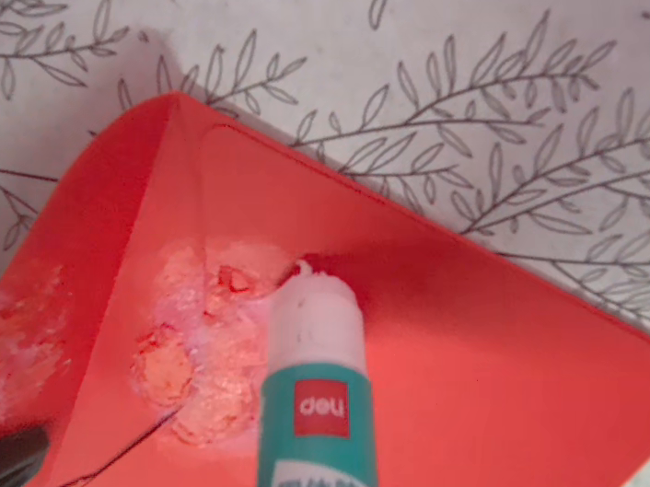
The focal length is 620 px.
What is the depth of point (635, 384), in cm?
12.3
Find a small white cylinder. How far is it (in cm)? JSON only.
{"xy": [316, 316], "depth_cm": 10.8}
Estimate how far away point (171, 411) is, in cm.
13.6
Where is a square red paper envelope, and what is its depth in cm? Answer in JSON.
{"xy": [530, 400], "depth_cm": 12.7}
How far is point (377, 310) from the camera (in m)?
0.12
